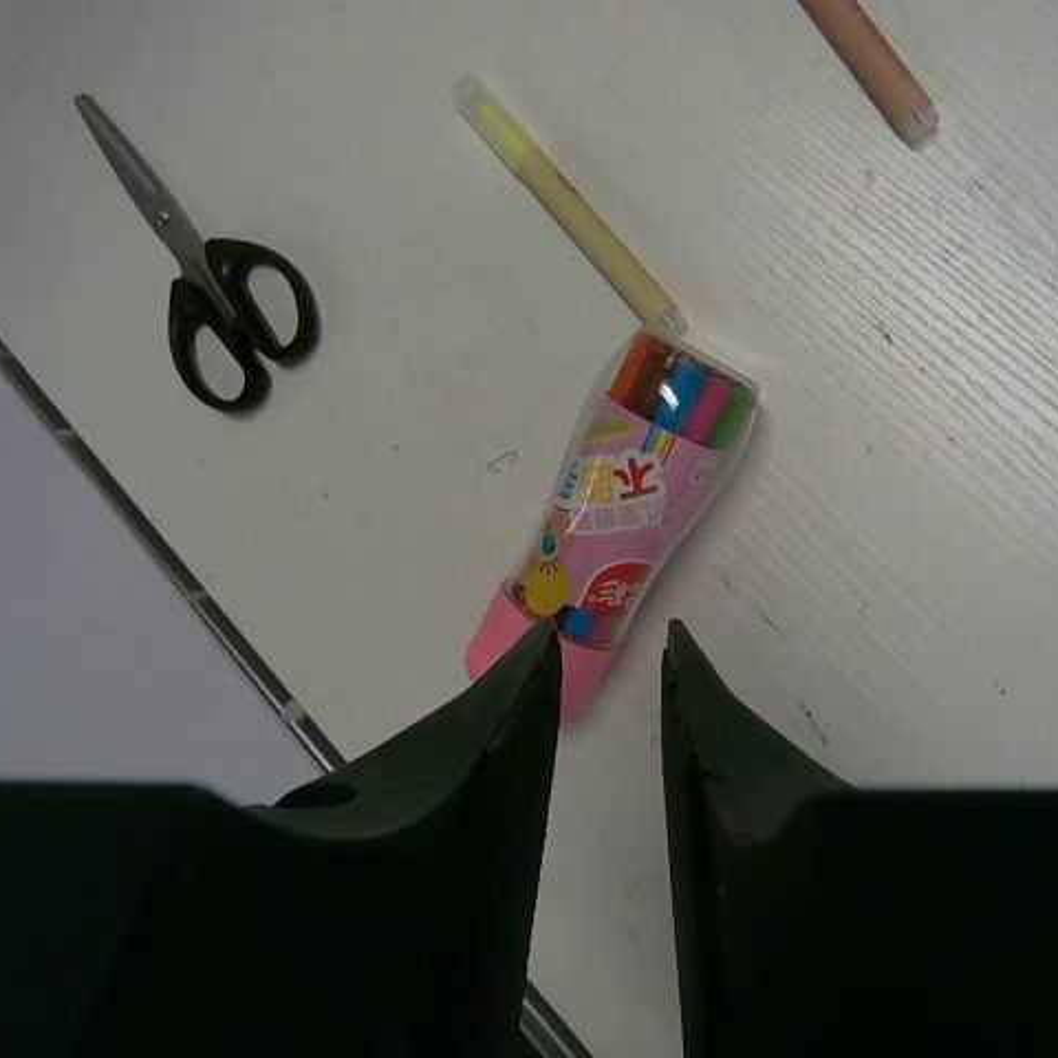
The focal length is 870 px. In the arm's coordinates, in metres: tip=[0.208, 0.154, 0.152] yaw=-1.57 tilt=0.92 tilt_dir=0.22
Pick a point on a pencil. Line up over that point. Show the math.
Pencil: pixel (913, 111)
Where the gripper would land: (747, 592)
Offset right in the picture ~ 0.053 m
Offset up in the picture ~ 0.147 m
Picture right, in the arm's axes = (cos(yaw), sin(yaw)) = (cos(-1.57), sin(-1.57)) = (0.001, -1.000)
Picture up, in the arm's axes = (-sin(yaw), cos(yaw)) = (1.000, 0.001)
Move = offset right * picture right + offset up * picture up = 0.053 * (0.001, -1.000) + 0.147 * (1.000, 0.001) = (0.147, -0.053) m
Goal = tip + move = (0.208, 0.154) + (0.147, -0.053) = (0.355, 0.101) m
Length of the move = sqrt(0.147**2 + (-0.053)**2) = 0.156 m
Already lined up (within 0.02 m)? 0.156 >= 0.02, so no
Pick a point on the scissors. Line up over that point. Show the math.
Scissors: pixel (212, 296)
Where the gripper would land: (747, 592)
Offset right in the picture ~ -0.209 m
Offset up in the picture ~ 0.111 m
Picture right, in the arm's axes = (cos(yaw), sin(yaw)) = (cos(-1.57), sin(-1.57)) = (0.001, -1.000)
Picture up, in the arm's axes = (-sin(yaw), cos(yaw)) = (1.000, 0.001)
Move = offset right * picture right + offset up * picture up = -0.209 * (0.001, -1.000) + 0.111 * (1.000, 0.001) = (0.111, 0.209) m
Goal = tip + move = (0.208, 0.154) + (0.111, 0.209) = (0.319, 0.363) m
Length of the move = sqrt(0.111**2 + 0.209**2) = 0.237 m
Already lined up (within 0.02 m)? 0.237 >= 0.02, so no
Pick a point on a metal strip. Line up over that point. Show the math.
Metal strip: pixel (541, 1015)
Where the gripper would land: (747, 592)
Offset right in the picture ~ -0.075 m
Offset up in the picture ~ -0.156 m
Picture right, in the arm's axes = (cos(yaw), sin(yaw)) = (cos(-1.57), sin(-1.57)) = (0.001, -1.000)
Picture up, in the arm's axes = (-sin(yaw), cos(yaw)) = (1.000, 0.001)
Move = offset right * picture right + offset up * picture up = -0.075 * (0.001, -1.000) + (-0.156) * (1.000, 0.001) = (-0.156, 0.075) m
Goal = tip + move = (0.208, 0.154) + (-0.156, 0.075) = (0.052, 0.229) m
Length of the move = sqrt((-0.156)**2 + 0.075**2) = 0.173 m
Already lined up (within 0.02 m)? 0.173 >= 0.02, so no
